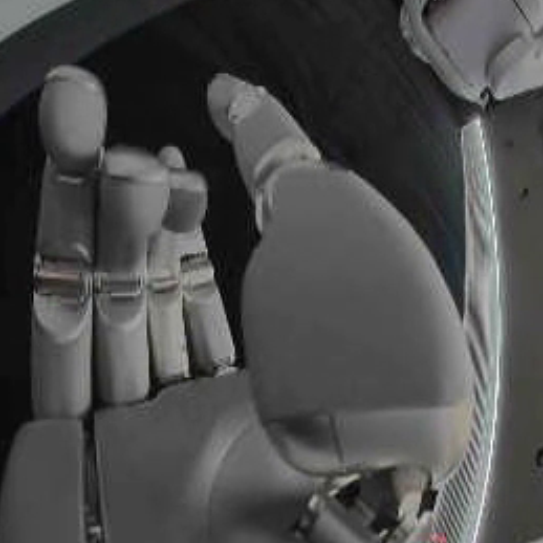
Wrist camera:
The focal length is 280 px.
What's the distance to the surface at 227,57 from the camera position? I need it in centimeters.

68.0 centimeters.

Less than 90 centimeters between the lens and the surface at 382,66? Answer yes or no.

No.

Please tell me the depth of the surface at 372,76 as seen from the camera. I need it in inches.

45.7 inches.

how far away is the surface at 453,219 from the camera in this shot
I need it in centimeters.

152.6 centimeters.

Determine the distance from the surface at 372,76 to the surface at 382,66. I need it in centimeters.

19.4 centimeters.

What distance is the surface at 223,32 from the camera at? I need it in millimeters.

680 millimeters.

